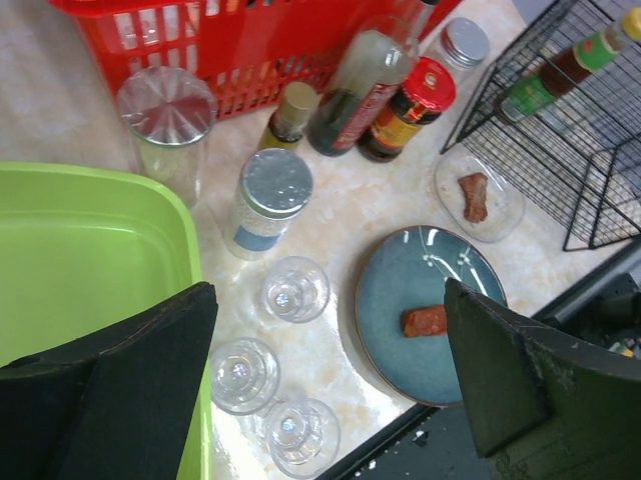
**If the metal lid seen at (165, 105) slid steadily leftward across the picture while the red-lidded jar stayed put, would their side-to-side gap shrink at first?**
No

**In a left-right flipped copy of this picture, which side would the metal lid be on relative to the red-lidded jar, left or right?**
Right

